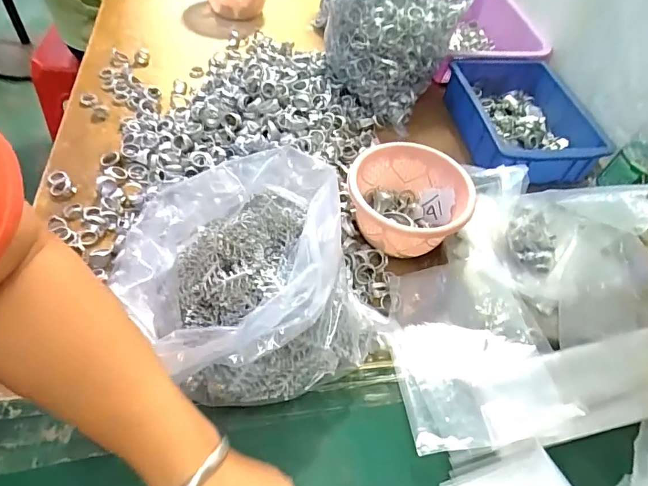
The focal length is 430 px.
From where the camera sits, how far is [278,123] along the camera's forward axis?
2.033 feet

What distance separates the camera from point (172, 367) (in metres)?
0.325

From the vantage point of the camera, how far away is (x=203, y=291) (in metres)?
0.380

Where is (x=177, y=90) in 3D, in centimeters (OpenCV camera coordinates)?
(-24.3, -25.3, 72.1)

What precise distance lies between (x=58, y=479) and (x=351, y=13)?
26.48 inches

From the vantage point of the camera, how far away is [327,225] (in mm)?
362

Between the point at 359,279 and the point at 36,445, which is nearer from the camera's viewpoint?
the point at 36,445

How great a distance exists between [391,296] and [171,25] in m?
0.718

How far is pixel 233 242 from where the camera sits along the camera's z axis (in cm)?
38.2

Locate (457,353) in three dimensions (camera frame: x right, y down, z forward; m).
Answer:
(0.139, 0.115, 0.452)

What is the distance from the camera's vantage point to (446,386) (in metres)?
0.427

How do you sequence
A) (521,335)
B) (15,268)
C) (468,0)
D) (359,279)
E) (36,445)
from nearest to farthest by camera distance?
(15,268)
(36,445)
(521,335)
(359,279)
(468,0)

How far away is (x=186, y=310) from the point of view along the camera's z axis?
0.381m

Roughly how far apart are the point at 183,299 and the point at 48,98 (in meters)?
1.210

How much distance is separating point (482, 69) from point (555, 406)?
0.545 m

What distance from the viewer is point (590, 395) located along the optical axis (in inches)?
17.32

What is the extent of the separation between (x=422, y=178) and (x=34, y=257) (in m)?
0.450

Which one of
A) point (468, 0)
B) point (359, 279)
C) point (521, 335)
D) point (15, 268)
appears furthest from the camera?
point (468, 0)

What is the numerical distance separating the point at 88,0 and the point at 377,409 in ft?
3.985

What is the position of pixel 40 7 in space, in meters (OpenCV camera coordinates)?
(-1.426, -1.187, 2.192)

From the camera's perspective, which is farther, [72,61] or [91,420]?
[72,61]

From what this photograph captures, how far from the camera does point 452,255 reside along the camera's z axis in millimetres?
512

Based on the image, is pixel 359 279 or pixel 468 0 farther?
pixel 468 0
